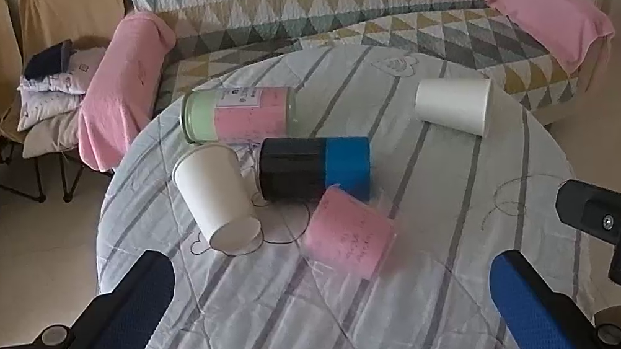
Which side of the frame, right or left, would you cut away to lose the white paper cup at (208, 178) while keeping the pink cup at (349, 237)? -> left
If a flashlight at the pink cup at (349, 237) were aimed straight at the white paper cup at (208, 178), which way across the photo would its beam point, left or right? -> left
